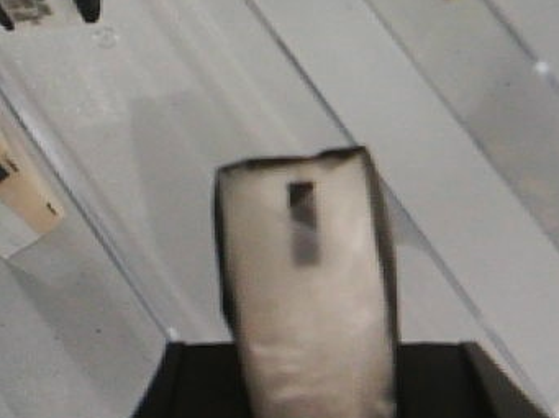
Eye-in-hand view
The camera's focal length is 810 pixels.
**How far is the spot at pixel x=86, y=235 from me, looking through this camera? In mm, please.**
Around 261 mm

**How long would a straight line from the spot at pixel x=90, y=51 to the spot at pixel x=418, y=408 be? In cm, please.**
Around 20.9 cm

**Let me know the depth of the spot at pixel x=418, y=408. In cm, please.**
Around 9.7 cm

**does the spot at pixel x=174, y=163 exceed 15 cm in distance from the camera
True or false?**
True

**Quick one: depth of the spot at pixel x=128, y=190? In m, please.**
Around 0.265 m

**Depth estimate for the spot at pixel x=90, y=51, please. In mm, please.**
Around 274 mm

